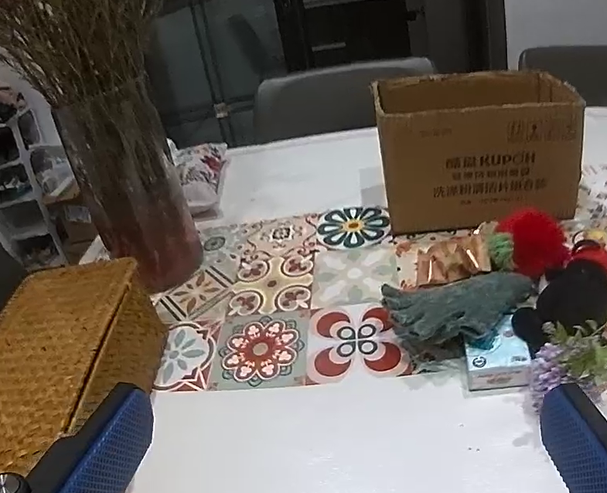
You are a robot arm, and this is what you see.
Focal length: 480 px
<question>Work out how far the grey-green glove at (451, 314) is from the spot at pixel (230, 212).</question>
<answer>about 0.416 metres</answer>
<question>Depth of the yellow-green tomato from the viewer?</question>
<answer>no yellow-green tomato in view</answer>
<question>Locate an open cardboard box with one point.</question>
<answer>(479, 148)</answer>
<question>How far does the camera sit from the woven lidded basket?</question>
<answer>about 0.342 metres</answer>
